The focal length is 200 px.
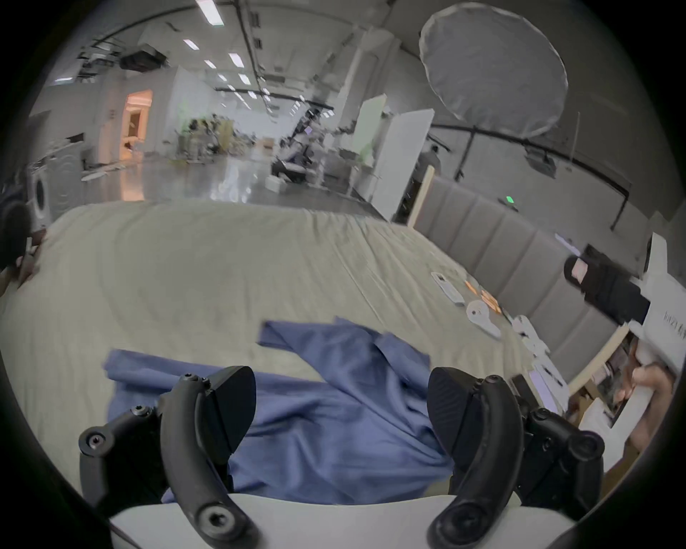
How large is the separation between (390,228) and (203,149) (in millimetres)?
5966

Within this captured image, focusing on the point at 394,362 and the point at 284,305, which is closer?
the point at 394,362

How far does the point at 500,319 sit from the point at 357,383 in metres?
0.622

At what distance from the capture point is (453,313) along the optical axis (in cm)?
51.6

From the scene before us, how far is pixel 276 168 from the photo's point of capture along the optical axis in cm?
334.3

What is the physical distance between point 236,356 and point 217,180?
362.8 cm

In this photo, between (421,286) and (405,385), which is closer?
(405,385)

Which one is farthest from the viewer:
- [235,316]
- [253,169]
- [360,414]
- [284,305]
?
[253,169]

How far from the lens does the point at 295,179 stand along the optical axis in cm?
353.5

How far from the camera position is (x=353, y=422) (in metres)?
0.224

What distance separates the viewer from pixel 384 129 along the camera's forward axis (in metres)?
3.120

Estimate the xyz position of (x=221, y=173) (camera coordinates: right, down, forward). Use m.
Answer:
(-2.389, -2.003, 3.215)

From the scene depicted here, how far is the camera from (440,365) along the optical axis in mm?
350

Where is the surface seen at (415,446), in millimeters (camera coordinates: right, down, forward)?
(97, 231, 200)

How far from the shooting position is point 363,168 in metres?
3.826

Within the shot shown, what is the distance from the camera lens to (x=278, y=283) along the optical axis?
1.357 ft

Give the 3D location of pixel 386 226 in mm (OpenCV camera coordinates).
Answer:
(222, -253, 1006)

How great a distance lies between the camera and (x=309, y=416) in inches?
8.52

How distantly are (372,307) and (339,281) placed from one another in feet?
0.336

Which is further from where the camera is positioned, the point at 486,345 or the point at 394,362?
the point at 486,345

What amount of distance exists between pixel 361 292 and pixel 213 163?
5.468 meters

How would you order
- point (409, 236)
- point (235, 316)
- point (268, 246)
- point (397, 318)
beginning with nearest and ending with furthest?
point (235, 316) < point (397, 318) < point (268, 246) < point (409, 236)

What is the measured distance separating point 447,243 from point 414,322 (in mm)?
634
